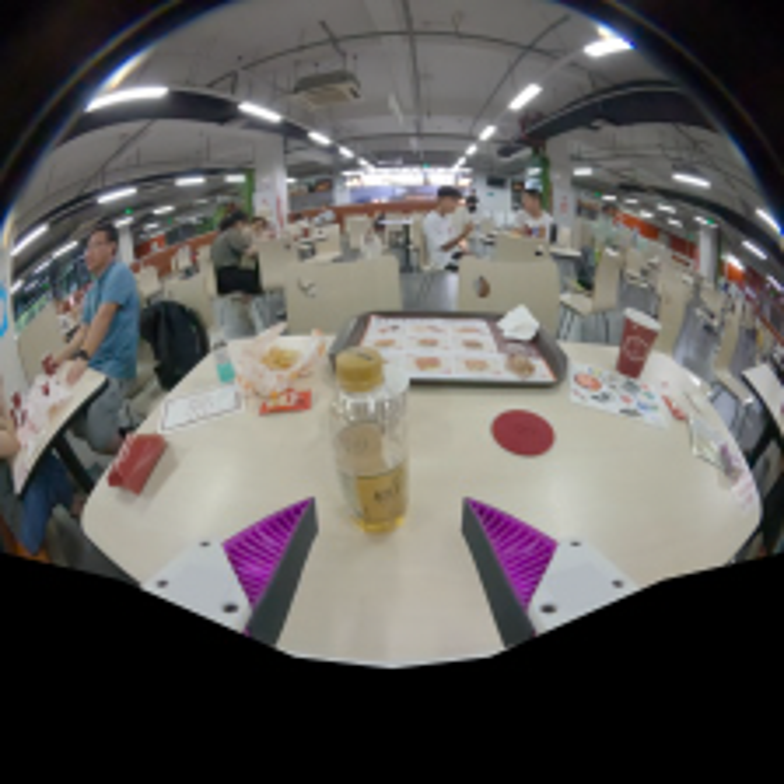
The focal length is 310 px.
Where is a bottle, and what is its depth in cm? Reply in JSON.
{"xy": [369, 411], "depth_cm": 19.4}
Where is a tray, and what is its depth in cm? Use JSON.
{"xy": [351, 334], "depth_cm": 60.6}
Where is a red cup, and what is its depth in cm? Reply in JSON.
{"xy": [642, 330], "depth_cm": 42.0}
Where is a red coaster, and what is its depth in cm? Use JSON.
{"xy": [516, 432], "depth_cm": 38.3}
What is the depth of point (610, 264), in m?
1.487
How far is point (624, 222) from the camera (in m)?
4.355
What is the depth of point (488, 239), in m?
2.254
